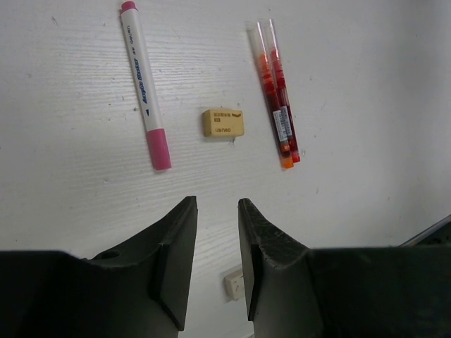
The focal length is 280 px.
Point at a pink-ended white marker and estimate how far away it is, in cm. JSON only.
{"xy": [135, 40], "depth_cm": 19.5}
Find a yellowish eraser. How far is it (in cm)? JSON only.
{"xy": [221, 122], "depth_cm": 22.6}
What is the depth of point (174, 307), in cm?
9.4
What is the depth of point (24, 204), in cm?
16.7
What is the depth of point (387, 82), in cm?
38.3
